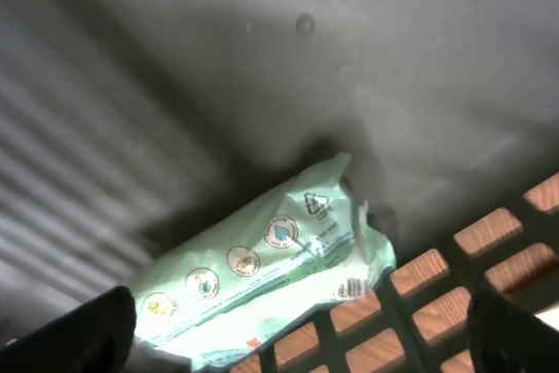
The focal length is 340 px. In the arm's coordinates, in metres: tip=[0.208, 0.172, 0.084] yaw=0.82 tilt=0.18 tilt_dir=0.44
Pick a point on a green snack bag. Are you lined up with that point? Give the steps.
Green snack bag: at (294, 255)
Spot straight below the gripper: (279, 229)
Error right in the image ≈ 0.005 m
Error up in the image ≈ -0.009 m
Image right, in the arm's axes = (cos(yaw), sin(yaw)) = (cos(0.82), sin(0.82)) = (0.682, 0.731)
Image up, in the arm's axes = (-sin(yaw), cos(yaw)) = (-0.731, 0.682)
Move = error right × image right + error up × image up = 0.005 × (0.682, 0.731) + (-0.009) × (-0.731, 0.682) = (0.010, -0.002) m
Target = tip + move = (0.208, 0.172) + (0.010, -0.002) = (0.218, 0.170) m
Length of the move = √(0.010² + (-0.002)²) = 0.010 m
Lined up (within 0.02 m)? 0.010 < 0.02, so yes
